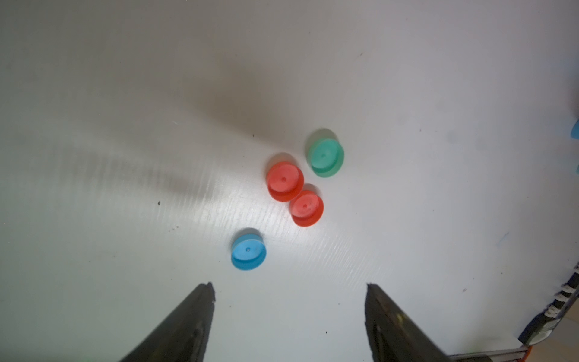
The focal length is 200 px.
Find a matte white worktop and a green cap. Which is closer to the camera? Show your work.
Matte white worktop: pixel (125, 94), depth ≈ 10.3 cm
Green cap: pixel (325, 157), depth ≈ 14.8 cm
Depths: 10.3 < 14.8
Closer: matte white worktop
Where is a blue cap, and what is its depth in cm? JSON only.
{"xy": [248, 252], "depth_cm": 15.6}
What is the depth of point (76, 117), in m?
0.10
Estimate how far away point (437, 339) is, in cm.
32.4
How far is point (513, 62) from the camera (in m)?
0.17
